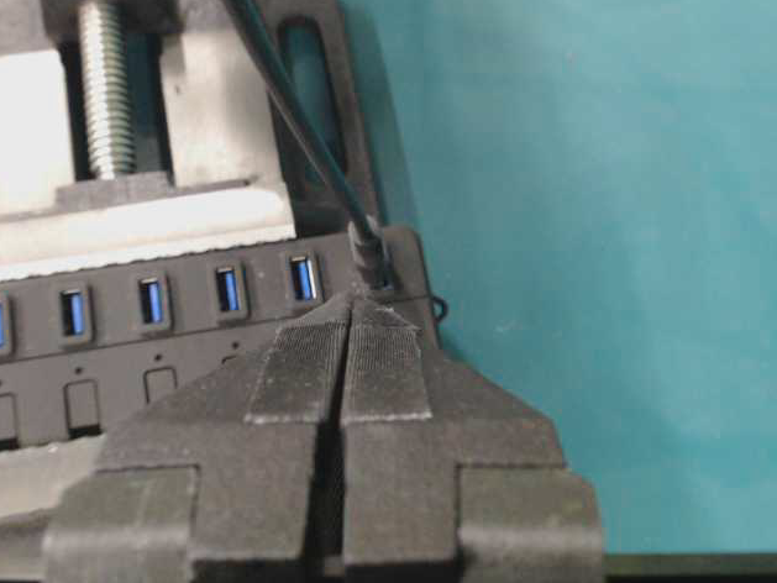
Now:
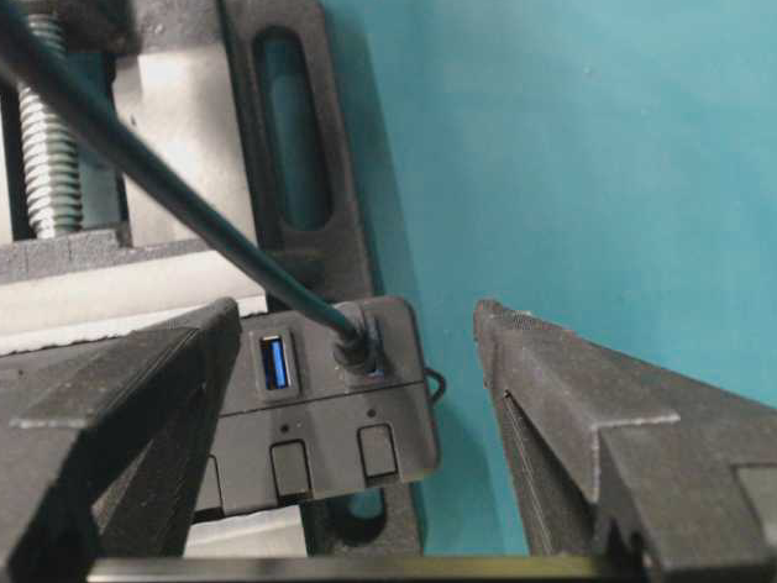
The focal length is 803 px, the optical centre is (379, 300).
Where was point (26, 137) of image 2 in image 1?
[87, 97]
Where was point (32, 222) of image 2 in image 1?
[93, 167]
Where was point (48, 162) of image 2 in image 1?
[108, 118]
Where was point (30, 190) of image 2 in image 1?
[91, 141]
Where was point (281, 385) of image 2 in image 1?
[307, 298]
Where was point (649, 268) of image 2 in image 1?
[625, 224]
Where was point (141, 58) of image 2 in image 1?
[184, 37]
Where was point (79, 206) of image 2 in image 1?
[133, 155]
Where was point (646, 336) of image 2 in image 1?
[623, 282]
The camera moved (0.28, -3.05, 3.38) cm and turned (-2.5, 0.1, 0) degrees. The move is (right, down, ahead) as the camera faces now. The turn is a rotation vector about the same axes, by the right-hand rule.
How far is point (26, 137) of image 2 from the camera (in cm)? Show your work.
Same point in image 1: (87, 97)
Lens distortion: small
With the camera's turn undone = (87, 97) rotated by (2.5, -0.1, 0) degrees = (82, 59)
Shift in y = 59 − 137 = -78 px
Pixels from centre = 59 − 300 = -241 px
Depth = (focal length × move down − pixels from centre × move ahead) ÷ shift = (803 × (-3.05) − (-241) × 3.38) ÷ (-78) = (-2449.15 − (-814.58)) ÷ (-78) = -1634.57 ÷ (-78) = 21.0 cm
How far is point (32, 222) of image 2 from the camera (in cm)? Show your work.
Same point in image 1: (93, 167)
Lens distortion: small
With the camera's turn undone = (93, 167) rotated by (2.5, -0.1, 0) degrees = (89, 131)
Shift in y = 131 − 222 = -91 px
Pixels from centre = 131 − 300 = -169 px
Depth = (focal length × move down − pixels from centre × move ahead) ÷ shift = (803 × (-3.05) − (-169) × 3.38) ÷ (-91) = (-2449.15 − (-571.22)) ÷ (-91) = -1877.93 ÷ (-91) = 20.6 cm
